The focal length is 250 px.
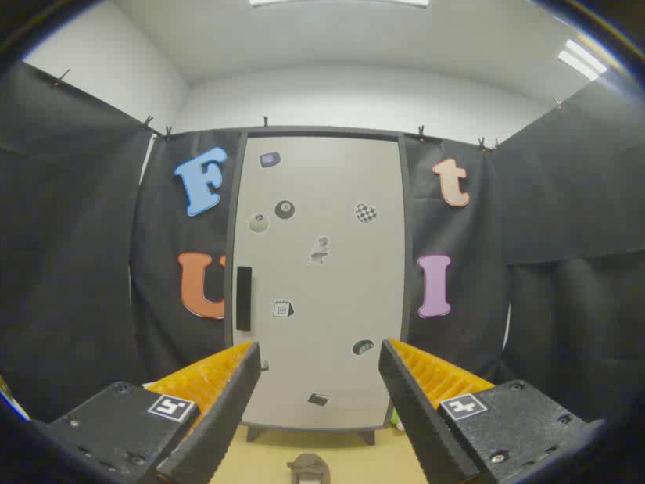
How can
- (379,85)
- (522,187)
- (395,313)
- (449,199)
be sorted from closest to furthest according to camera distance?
(395,313), (522,187), (449,199), (379,85)

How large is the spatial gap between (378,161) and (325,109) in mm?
1262

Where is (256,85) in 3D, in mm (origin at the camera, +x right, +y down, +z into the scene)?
(-521, -1447, 1590)

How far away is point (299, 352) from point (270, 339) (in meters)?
0.064

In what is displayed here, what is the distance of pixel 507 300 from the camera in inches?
35.76

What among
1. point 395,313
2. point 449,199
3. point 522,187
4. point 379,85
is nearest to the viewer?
point 395,313

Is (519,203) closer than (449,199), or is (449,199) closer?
(519,203)

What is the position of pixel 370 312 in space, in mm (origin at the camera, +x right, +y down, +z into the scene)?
(96, 159, 474)

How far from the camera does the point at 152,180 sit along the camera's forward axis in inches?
41.31

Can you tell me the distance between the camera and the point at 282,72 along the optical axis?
5.251 ft

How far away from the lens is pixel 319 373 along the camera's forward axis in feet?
1.492

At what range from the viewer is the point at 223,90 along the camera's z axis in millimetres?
1609

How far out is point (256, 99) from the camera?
1.555m

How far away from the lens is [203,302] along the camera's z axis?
98.3 centimetres

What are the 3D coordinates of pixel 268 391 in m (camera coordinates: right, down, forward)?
(-0.115, 0.374, 0.446)

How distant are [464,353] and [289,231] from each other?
1.077 m

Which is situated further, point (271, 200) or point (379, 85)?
point (379, 85)

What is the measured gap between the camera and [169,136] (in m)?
1.122

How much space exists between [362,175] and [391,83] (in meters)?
1.624

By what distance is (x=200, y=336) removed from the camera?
956 mm

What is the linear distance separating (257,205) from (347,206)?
185 millimetres

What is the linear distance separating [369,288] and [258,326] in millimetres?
238
